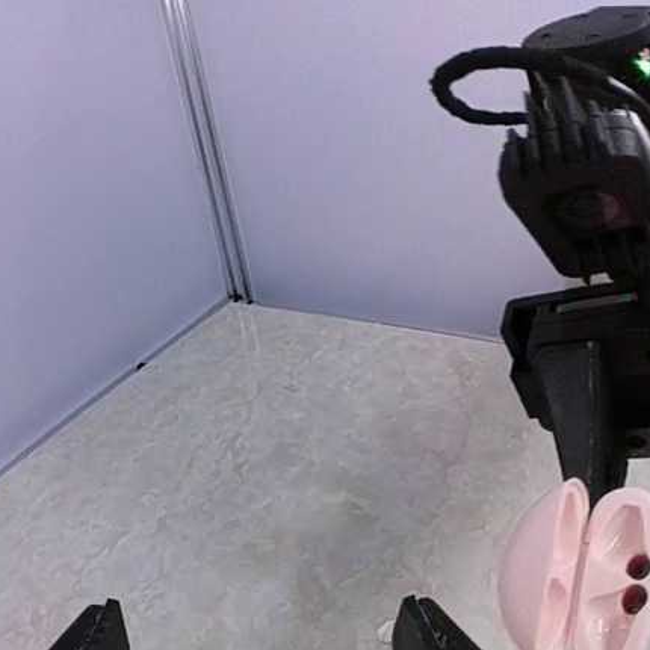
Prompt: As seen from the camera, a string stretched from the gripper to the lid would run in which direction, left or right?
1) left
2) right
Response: 2) right

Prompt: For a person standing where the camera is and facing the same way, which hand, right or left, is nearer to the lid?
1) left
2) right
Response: 2) right

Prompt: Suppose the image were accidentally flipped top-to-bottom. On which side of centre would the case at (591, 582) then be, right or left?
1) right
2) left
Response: 1) right

